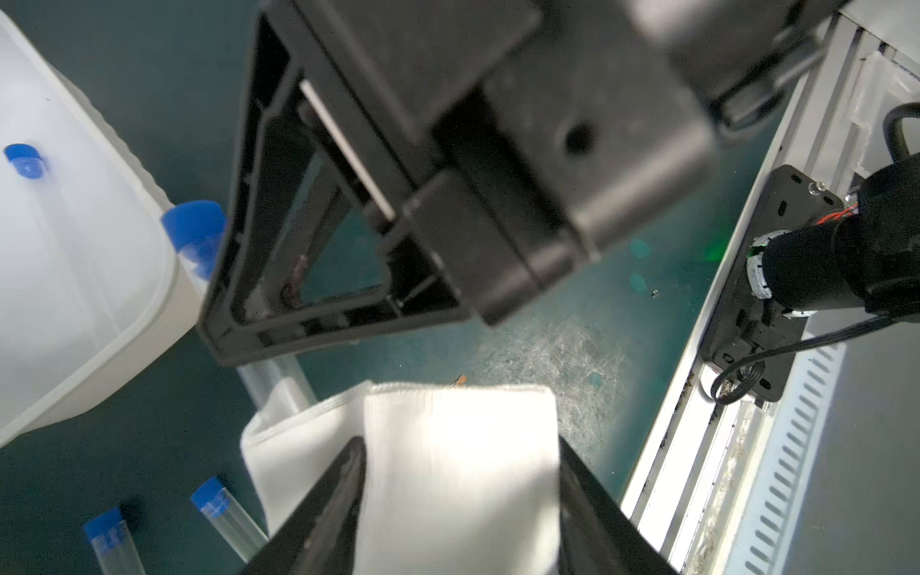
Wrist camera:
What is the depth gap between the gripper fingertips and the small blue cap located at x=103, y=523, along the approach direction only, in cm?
5.2 cm
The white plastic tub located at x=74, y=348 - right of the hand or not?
nope
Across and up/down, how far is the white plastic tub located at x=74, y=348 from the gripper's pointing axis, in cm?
25.7 cm to the left / 5.1 cm down
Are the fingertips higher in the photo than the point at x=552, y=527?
yep
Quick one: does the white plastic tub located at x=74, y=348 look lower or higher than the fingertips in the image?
higher
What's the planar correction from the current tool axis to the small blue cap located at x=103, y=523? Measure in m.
0.219 m to the left / 0.131 m down
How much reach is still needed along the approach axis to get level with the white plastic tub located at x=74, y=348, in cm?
11.2 cm
